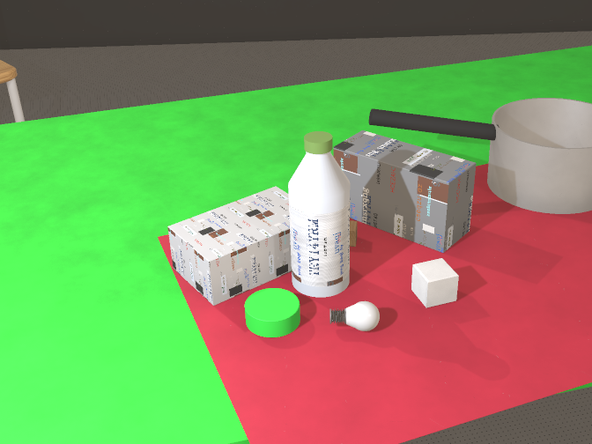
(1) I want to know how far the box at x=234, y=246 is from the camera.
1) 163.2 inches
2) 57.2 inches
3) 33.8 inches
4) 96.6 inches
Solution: 3
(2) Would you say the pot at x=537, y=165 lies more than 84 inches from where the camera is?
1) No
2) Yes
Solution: 1
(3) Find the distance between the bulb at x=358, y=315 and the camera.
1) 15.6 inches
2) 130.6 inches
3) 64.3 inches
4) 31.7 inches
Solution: 4
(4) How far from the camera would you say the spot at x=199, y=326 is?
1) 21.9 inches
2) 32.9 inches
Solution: 2
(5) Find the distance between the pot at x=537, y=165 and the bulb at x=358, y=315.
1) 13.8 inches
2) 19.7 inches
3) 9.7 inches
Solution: 1
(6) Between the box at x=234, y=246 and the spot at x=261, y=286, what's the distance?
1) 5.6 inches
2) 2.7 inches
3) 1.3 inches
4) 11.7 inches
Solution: 2
